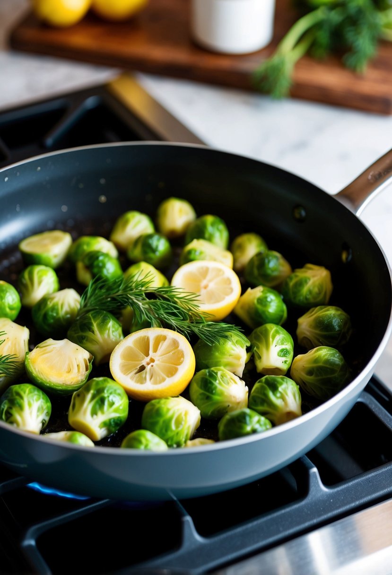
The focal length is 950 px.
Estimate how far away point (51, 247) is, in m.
0.70
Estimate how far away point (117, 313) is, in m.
0.67
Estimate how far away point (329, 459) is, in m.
0.60
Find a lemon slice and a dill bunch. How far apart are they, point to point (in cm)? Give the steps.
Lemon slice: pixel (152, 364), depth ≈ 59.8 cm
Dill bunch: pixel (155, 307), depth ≈ 63.8 cm
Offset across the image ≈ 3.5 cm
Depth offset = 63.8 − 59.8 = 4.0 cm
Straight-line distance = √(offset across the image² + depth offset²) = √(3.5² + 4.0²) = 5.3 cm
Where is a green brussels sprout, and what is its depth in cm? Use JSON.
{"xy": [58, 365], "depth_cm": 60.7}
